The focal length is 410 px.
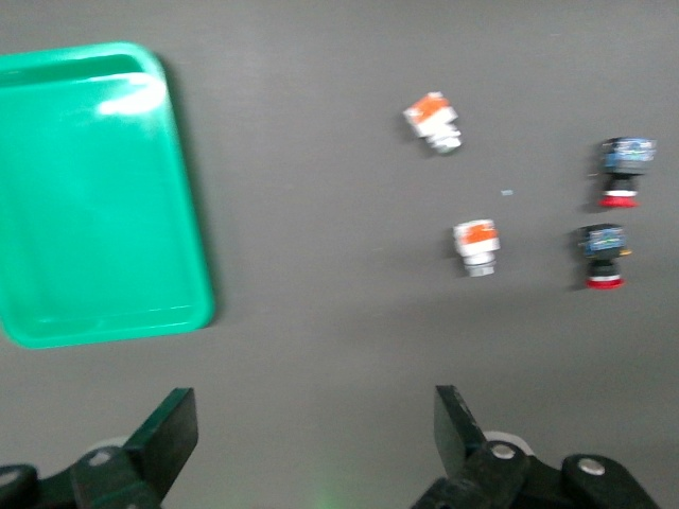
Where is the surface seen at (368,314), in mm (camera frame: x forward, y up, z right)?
(534, -72, 34)

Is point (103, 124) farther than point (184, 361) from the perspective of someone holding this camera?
No

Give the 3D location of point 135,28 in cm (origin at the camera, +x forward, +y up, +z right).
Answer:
(44.9, 25.5, -22.8)

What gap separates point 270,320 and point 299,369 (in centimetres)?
8.0

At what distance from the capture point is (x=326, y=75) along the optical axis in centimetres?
46.0

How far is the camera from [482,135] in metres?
0.477

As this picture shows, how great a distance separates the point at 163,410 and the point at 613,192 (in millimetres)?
519

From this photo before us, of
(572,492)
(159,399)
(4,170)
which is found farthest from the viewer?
(159,399)

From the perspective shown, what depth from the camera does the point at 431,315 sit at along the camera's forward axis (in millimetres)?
534

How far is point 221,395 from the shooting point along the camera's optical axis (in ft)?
1.854

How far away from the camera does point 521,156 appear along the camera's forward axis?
48.2cm

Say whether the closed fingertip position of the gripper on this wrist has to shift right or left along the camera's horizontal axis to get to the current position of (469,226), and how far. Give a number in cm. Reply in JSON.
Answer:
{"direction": "right", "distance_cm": 15.9}

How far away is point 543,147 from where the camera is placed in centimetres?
48.0

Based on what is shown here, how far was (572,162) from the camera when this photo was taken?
0.484m

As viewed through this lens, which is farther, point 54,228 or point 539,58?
point 54,228

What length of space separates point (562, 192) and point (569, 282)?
4.60 inches

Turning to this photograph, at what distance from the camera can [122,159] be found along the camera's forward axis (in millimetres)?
483

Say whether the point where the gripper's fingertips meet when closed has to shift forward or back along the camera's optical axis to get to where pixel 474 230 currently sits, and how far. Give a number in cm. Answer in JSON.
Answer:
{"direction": "forward", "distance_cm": 31.3}

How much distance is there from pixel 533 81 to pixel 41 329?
67.2 cm

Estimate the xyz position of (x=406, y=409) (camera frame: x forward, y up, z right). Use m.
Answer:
(0.570, -0.210, 0.089)

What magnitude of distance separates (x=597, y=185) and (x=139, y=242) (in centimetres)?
56.3

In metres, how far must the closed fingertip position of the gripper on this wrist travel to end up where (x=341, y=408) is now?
0.431

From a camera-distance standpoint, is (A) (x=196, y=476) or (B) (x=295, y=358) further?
(A) (x=196, y=476)

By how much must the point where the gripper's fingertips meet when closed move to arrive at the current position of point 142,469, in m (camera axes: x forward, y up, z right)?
(-0.051, 0.004, -0.045)

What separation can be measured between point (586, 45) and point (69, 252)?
657mm

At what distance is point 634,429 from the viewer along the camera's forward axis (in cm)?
57.8

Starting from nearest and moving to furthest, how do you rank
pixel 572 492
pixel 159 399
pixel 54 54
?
pixel 572 492
pixel 54 54
pixel 159 399
